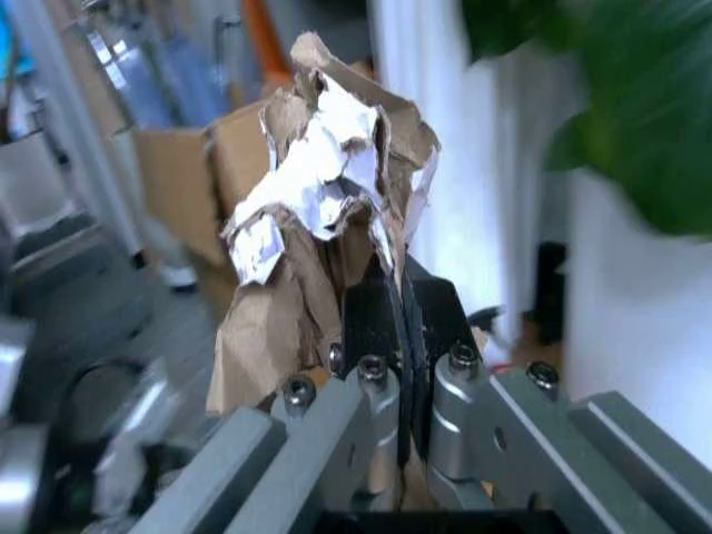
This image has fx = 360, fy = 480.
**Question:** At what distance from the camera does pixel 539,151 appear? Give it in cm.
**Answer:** 82.4 centimetres

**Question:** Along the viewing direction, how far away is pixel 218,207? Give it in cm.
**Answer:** 65.7 centimetres

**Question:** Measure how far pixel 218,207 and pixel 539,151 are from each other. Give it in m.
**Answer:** 0.707 metres

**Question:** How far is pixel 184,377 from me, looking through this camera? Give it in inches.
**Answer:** 43.8 inches

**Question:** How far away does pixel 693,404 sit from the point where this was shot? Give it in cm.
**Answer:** 47.1 centimetres

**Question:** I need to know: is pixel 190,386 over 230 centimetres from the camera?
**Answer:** nope

